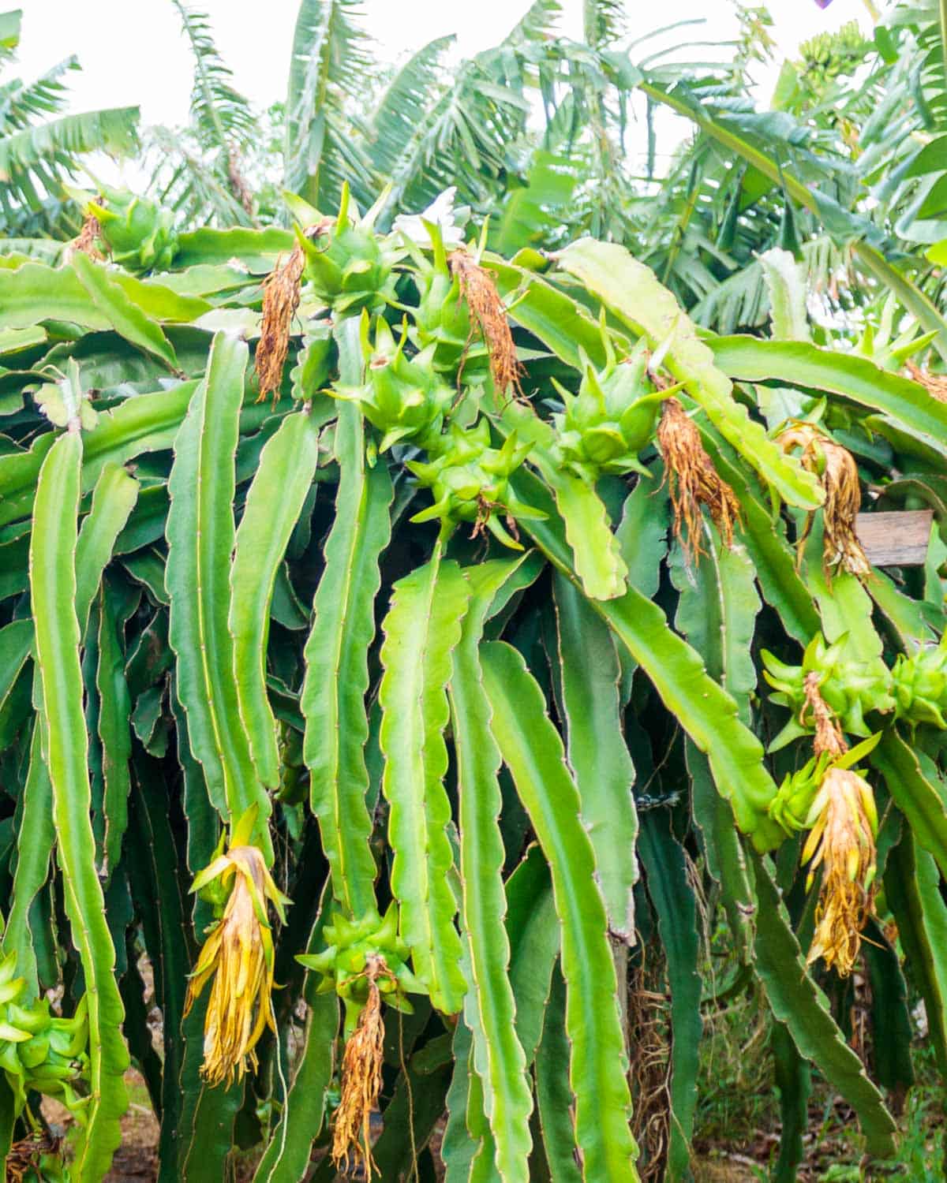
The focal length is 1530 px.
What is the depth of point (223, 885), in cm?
118.5
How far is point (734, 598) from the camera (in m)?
1.366
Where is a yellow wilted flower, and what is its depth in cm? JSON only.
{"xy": [237, 958], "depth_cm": 115.6}
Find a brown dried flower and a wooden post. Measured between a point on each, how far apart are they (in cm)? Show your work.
Brown dried flower: at (840, 866), depth ≈ 119.5 cm
Wooden post: at (895, 537), depth ≈ 148.5 cm
Gap in the image plane ≈ 29.4 cm
Depth gap = 148.5 − 119.5 = 29.0 cm
Total distance = √(gap in the image plane² + depth gap²) = √(29.4² + 29.0²) = 41.3 cm
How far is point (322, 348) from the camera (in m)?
1.442
